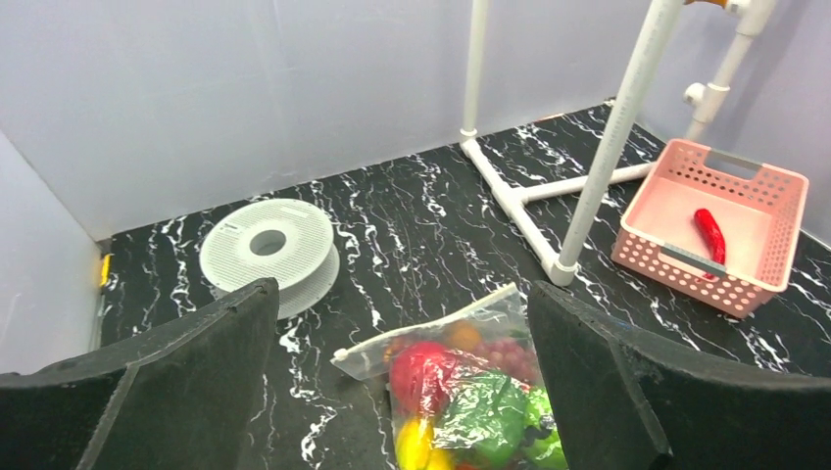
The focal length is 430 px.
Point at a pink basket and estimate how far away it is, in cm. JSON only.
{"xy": [757, 205], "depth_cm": 73.1}
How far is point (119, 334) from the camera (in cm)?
62.5
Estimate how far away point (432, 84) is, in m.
0.822
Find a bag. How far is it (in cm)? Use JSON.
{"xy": [468, 397], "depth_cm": 42.1}
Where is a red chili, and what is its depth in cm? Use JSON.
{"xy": [705, 222], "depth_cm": 69.3}
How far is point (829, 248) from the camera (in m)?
0.694
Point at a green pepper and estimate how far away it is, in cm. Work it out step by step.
Location: (480, 428)
Opposite edges: (450, 401), (522, 436)
Size in the image = sqrt((522 - 450)^2 + (436 - 401)^2) = 80 px
Physical size ≈ 7.6 cm
Distance from the camera = focal length * physical size / size in the image = 430 * 7.6 / 80 = 40.9 cm
